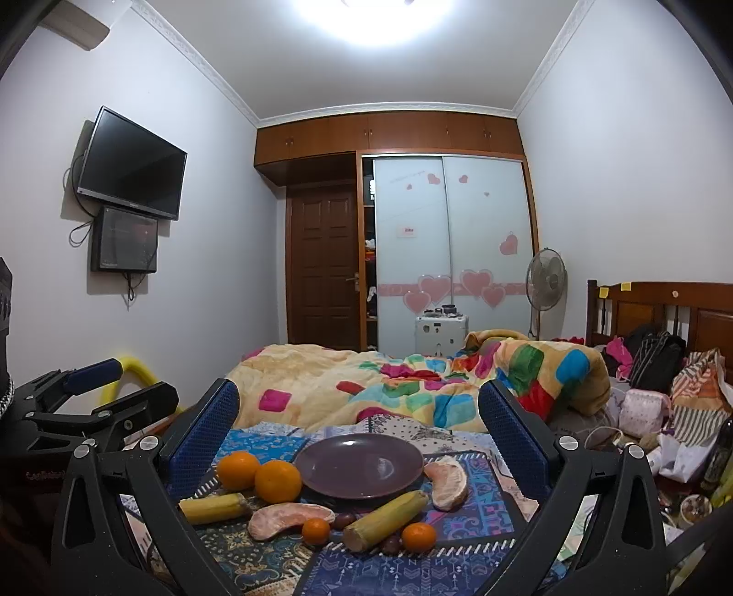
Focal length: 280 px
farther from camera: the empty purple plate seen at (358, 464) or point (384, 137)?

Point (384, 137)

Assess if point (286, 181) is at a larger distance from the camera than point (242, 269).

Yep

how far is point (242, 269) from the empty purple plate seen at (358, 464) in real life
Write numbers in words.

Seven feet

